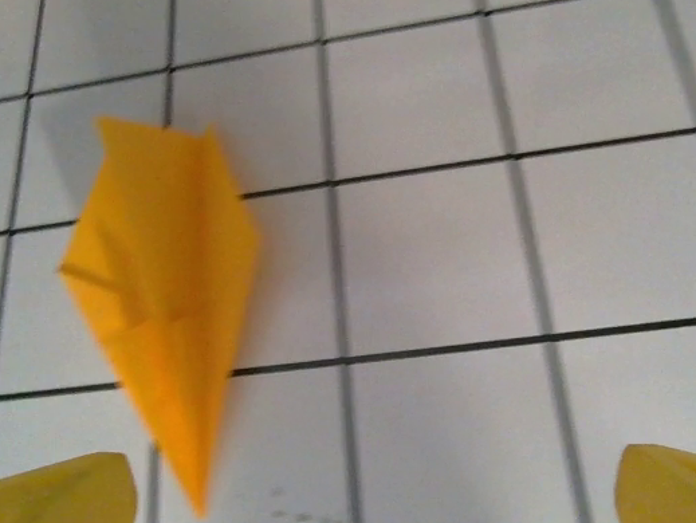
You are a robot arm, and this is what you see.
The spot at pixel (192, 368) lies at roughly 26 cm from the camera.
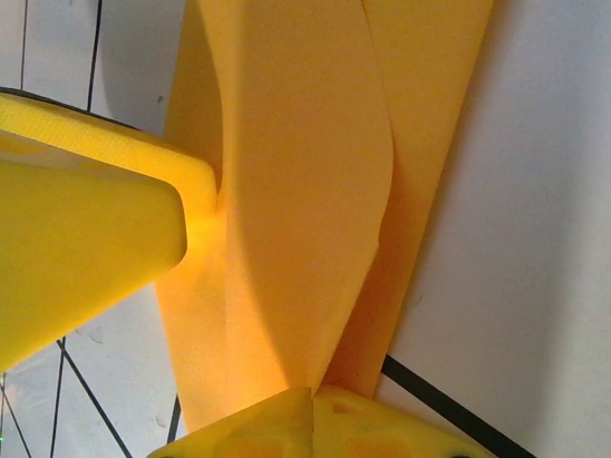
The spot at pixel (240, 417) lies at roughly 8 cm from the camera.
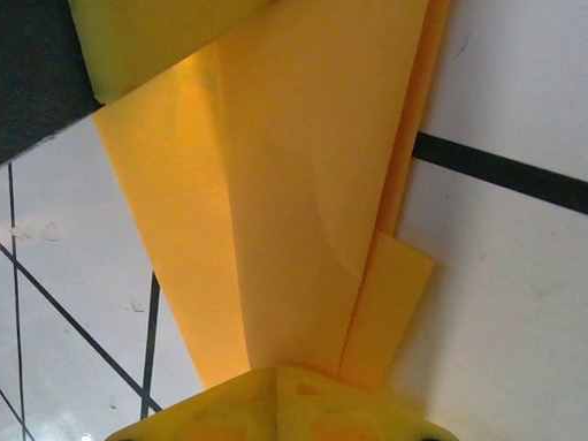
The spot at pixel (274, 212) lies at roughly 9 cm from the camera.
